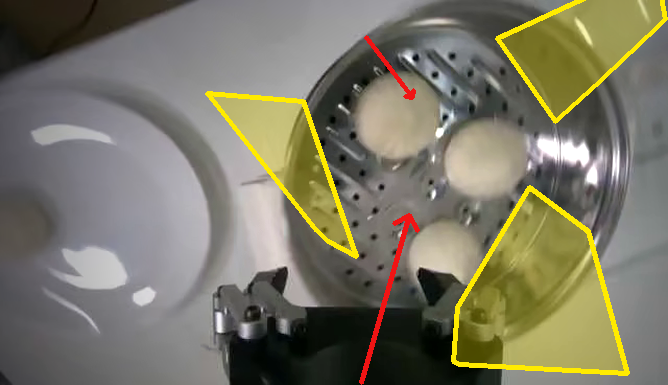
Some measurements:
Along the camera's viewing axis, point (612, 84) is eleven inches out.
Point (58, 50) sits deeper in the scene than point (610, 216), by thirty inches.
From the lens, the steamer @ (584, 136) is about thirteen inches away.
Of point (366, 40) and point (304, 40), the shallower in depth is point (366, 40).
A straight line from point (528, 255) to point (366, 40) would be eleven inches long.
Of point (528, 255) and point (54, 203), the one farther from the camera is point (54, 203).
